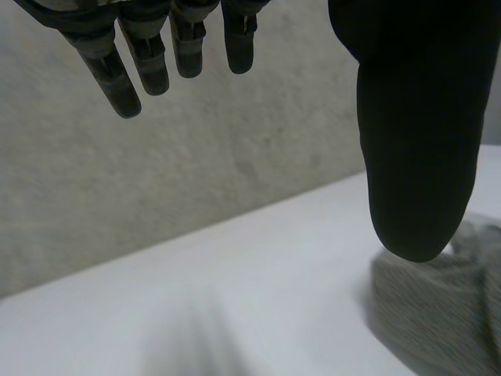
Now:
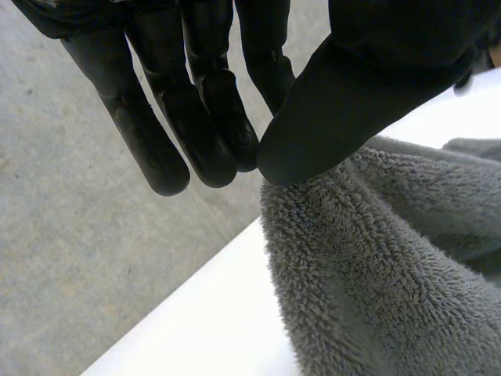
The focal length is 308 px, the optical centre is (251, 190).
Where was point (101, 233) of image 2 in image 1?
[130, 156]
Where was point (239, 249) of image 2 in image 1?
[250, 224]
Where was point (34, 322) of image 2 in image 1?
[41, 213]
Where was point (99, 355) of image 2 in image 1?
[86, 267]
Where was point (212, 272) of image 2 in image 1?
[217, 235]
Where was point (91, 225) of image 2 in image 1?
[124, 145]
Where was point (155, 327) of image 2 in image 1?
[146, 263]
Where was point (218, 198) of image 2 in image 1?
[250, 167]
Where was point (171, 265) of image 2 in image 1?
[182, 213]
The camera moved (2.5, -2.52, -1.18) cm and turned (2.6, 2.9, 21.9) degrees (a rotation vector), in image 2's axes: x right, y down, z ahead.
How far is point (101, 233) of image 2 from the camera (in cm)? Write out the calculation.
In image 1: (130, 156)
Lens distortion: small
With the camera's turn undone = (130, 156) rotated by (-2.6, -2.9, -21.9) degrees = (111, 221)
Parallax in y = 221 - 233 = -12 px
Pixels from centre = 221 - 190 = 31 px
Depth = (focal length * move down - pixels from centre * move ahead) / parallax = (308 * (-2.52) - 31 * (-1.18)) / (-12) = (-776.16 - (-36.58)) / (-12) = -739.58 / (-12) = 61.6 cm
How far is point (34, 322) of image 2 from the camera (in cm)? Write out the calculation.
In image 1: (41, 213)
Lens distortion: small
With the camera's turn undone = (41, 213) rotated by (-2.6, -2.9, -21.9) degrees = (43, 311)
Parallax in y = 311 - 322 = -11 px
Pixels from centre = 311 - 190 = 121 px
Depth = (focal length * move down - pixels from centre * move ahead) / parallax = (308 * (-2.52) - 121 * (-1.18)) / (-11) = (-776.16 - (-142.78)) / (-11) = -633.38 / (-11) = 57.6 cm
